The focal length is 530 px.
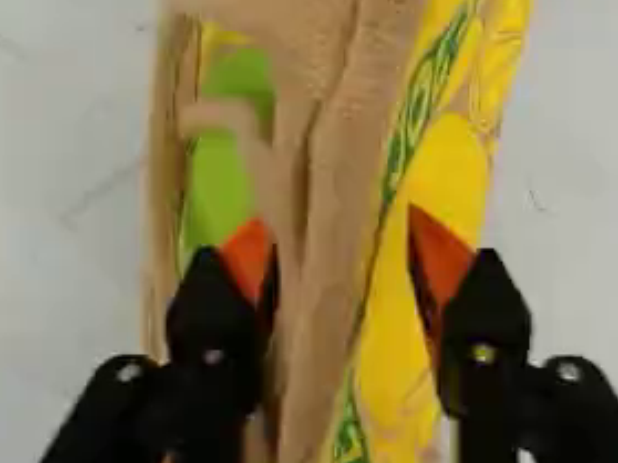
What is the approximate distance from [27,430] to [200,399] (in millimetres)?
410

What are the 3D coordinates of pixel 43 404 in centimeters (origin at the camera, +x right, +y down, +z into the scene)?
(-20.5, 13.1, 45.8)

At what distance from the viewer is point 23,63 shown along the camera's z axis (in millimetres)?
373

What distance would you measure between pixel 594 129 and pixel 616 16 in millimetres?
84

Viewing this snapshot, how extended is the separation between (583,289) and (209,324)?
0.374 m

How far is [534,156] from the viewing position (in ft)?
1.263

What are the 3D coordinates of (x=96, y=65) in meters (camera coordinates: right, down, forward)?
(-0.150, -0.117, 0.372)

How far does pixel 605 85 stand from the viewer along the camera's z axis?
36.6 cm

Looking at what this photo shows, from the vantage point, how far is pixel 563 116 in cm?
37.4

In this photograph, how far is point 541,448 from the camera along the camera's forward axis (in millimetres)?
124

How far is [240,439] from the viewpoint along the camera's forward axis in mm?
122

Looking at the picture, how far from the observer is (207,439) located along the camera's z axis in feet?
0.389

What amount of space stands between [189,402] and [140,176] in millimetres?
297

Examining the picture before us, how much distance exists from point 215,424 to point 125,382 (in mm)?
25

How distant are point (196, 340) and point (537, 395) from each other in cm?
7.9

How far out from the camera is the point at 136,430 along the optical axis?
128 millimetres

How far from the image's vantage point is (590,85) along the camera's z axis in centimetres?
36.7

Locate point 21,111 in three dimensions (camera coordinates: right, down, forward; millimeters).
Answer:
(-204, -86, 384)
